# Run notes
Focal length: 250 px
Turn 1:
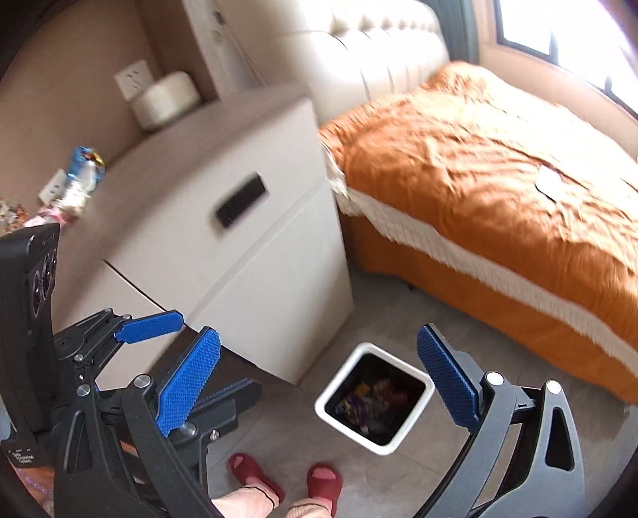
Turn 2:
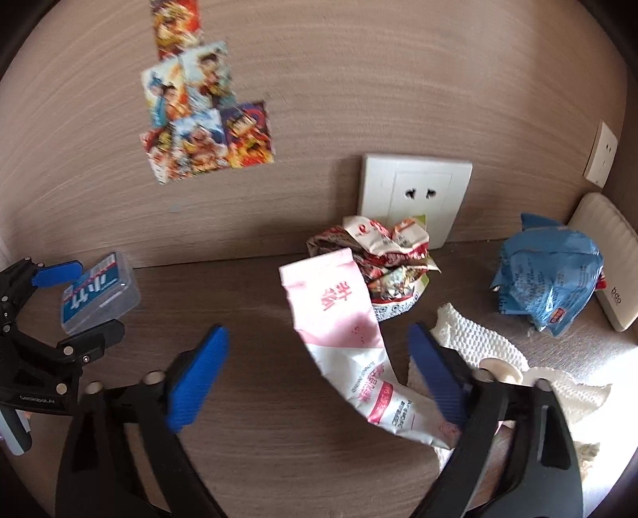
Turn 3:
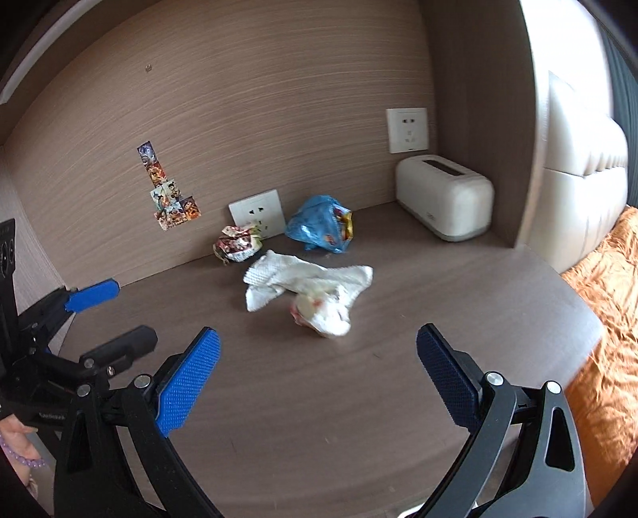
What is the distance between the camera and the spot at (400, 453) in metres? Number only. 0.146
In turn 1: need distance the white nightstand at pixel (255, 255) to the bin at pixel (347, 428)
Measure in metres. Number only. 0.406
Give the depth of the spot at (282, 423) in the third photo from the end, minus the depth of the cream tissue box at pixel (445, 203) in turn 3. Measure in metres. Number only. 0.394
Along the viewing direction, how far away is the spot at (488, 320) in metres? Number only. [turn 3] 0.221
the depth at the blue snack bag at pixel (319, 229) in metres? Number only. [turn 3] 0.338
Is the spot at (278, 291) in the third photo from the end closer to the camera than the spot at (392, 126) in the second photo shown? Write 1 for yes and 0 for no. 0
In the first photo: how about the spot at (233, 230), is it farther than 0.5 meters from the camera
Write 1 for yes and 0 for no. 0
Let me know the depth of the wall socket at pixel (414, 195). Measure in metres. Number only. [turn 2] 0.154
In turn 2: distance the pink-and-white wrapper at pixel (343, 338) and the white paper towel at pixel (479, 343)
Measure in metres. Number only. 0.087
